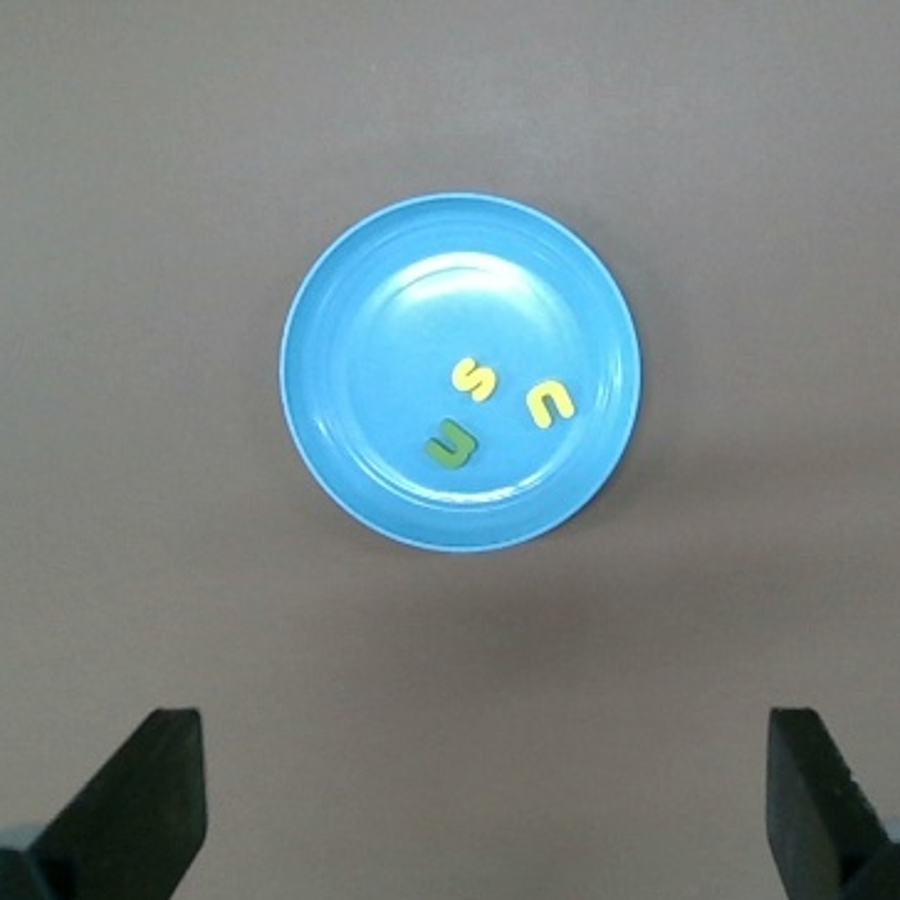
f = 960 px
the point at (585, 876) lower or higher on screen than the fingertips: lower
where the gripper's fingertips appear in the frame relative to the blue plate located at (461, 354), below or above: below
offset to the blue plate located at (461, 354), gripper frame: left 4.0 cm; up 3.6 cm; forward 38.3 cm
